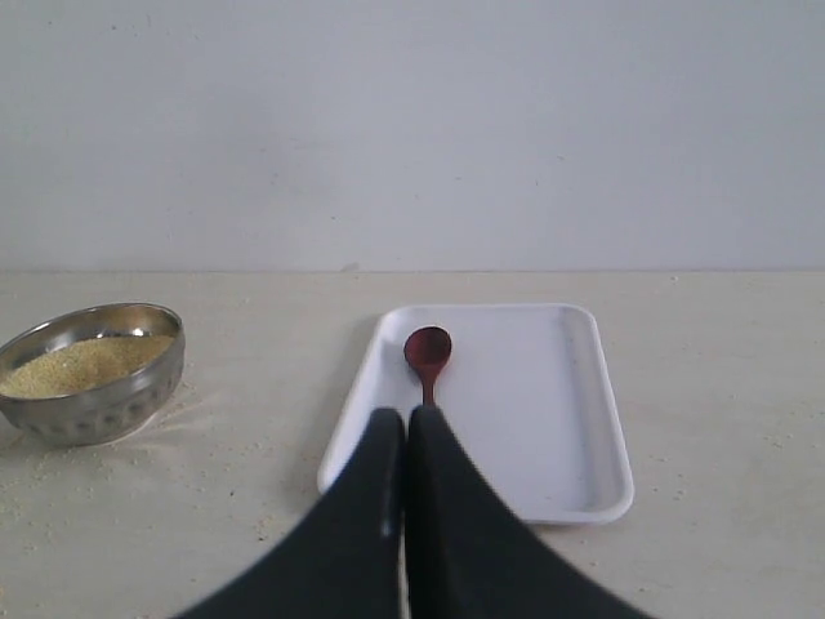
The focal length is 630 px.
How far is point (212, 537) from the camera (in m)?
0.39
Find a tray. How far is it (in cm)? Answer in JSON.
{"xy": [543, 414], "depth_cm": 46.7}
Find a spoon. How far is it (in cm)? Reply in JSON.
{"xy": [427, 350], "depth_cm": 53.7}
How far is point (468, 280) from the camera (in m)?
0.69
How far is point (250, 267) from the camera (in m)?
0.75
